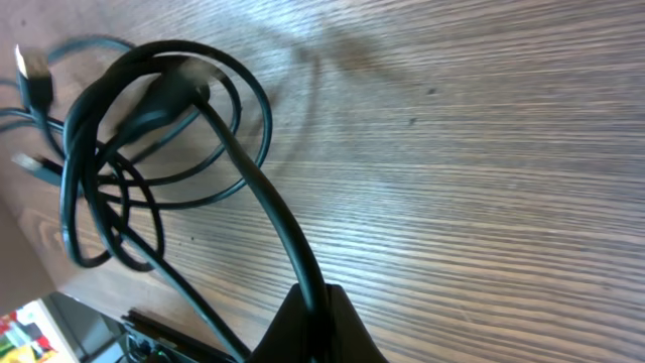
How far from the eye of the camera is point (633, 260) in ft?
0.500

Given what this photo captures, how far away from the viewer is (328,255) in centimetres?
25.6

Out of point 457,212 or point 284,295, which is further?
point 284,295

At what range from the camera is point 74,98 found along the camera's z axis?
367 millimetres

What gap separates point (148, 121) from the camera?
0.140 m

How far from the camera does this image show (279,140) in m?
0.235

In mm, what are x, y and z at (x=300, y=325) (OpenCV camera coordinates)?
(-4, 30, 68)

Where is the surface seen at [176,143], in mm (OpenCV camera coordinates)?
(-132, -34, 302)

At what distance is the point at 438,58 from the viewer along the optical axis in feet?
0.528

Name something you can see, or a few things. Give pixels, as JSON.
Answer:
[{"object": "looped knot", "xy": [141, 161]}]

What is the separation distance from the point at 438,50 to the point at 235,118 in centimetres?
14.1

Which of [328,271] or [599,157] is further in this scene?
[328,271]

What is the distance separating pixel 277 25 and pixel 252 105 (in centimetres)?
5.9

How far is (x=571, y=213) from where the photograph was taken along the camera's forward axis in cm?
15.8

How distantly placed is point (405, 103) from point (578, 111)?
0.077 m

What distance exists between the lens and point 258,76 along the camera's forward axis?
222 mm

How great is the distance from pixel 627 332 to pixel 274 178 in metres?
0.225

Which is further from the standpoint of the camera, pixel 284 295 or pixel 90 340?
pixel 90 340
